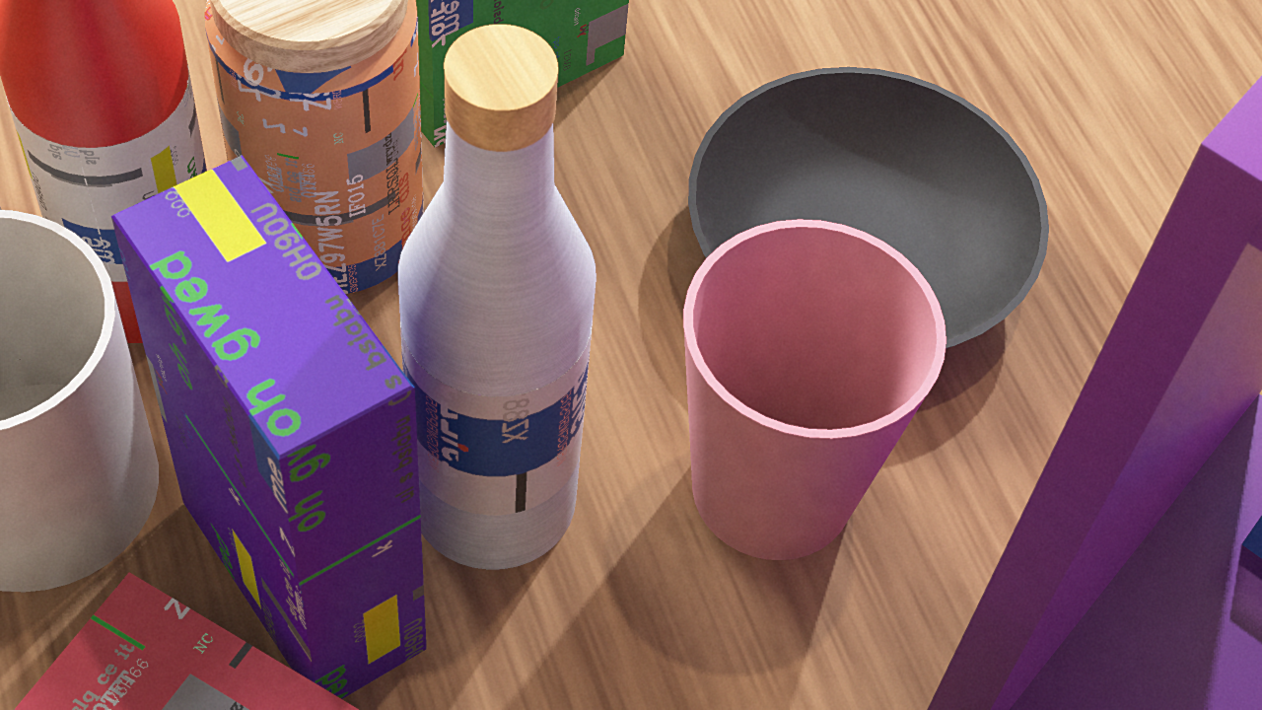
What's the depth of the point at <504, 344> in this frame, in centimetres?
Answer: about 57.7 centimetres
I need to know if the point at <922, 390> is closer than 100 centimetres to the camera.
Answer: yes
Okay, the bottle at <497, 314> versus the bowl at <881, 181>: which one's closer to the camera?
Answer: the bottle
Could you tell me how far apart the point at <504, 344> and the point at <565, 10> really are, in centimetres?
Answer: about 24.4 centimetres
Looking at this photo, what's the depth of the point at <390, 345>, in centimetres?
Answer: about 74.3 centimetres
I'm trying to figure out if the cup at <803, 364> or the box at <282, 424> is closer to the camera. Which?
Answer: the box
